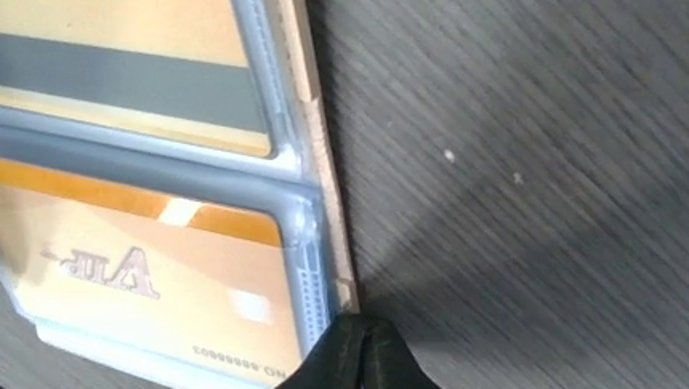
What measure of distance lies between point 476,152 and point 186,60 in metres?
0.05

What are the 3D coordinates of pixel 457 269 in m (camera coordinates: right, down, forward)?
(0.021, 0.014, 0.130)

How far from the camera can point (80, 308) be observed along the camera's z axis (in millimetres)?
179

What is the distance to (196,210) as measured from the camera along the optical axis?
13.4cm

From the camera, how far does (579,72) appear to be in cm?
9.7

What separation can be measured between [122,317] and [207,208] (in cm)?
5.7

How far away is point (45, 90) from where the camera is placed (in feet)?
0.45

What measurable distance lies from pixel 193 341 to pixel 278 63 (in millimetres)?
83

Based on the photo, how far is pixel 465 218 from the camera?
12.1cm

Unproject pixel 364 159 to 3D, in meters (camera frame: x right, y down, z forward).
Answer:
(0.004, -0.006, 0.123)

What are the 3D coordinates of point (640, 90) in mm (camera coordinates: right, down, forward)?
(41, -14, 95)

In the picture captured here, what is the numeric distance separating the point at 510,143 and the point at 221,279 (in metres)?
0.07

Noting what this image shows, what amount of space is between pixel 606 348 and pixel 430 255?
3.7cm

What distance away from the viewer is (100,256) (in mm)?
159

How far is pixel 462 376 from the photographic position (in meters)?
0.15

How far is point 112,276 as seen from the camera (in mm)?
162

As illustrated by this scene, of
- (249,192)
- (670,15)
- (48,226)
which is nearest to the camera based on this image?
(670,15)

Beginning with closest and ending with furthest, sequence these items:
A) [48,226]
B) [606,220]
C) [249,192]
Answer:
1. [606,220]
2. [249,192]
3. [48,226]

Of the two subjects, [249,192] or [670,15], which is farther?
[249,192]

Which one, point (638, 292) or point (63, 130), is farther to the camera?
point (63, 130)

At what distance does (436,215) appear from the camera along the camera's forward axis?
0.12 m

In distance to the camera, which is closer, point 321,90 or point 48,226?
point 321,90

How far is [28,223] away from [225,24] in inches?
3.27
